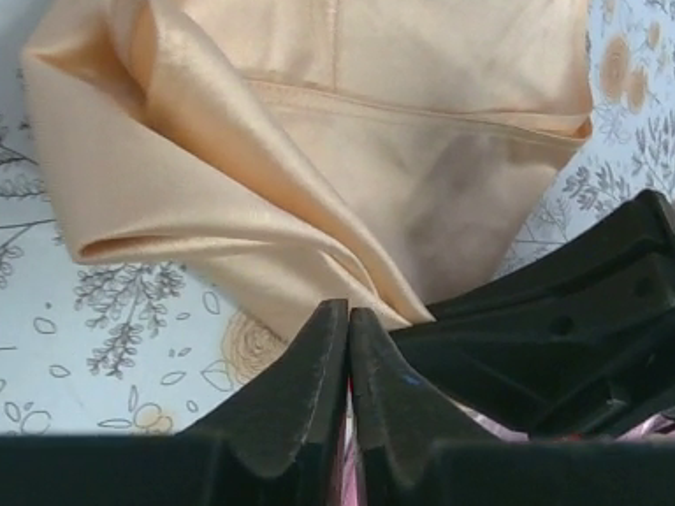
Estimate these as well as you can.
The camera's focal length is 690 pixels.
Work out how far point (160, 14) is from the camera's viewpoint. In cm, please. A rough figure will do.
16 centimeters.

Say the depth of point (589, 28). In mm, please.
380 millimeters.

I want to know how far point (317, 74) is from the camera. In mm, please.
243 millimeters.

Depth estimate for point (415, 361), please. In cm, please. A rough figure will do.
28 centimeters.

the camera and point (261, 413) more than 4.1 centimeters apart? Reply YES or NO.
YES.

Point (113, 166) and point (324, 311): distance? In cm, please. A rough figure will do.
6 centimeters.

